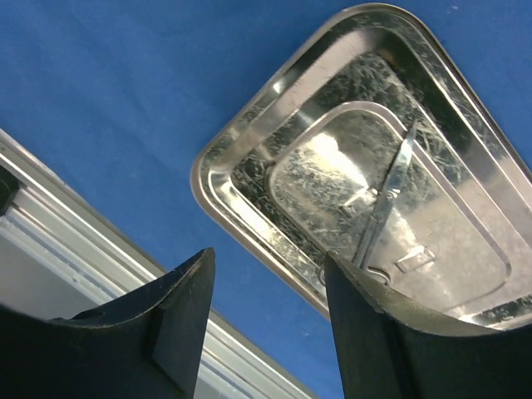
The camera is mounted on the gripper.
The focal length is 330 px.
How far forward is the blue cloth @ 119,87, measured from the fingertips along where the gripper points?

3.7 inches

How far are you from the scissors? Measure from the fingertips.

3.5 inches

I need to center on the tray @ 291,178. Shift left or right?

right

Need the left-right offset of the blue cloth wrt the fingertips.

left: 3.5 inches

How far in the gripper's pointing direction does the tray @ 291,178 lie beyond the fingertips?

2.4 inches

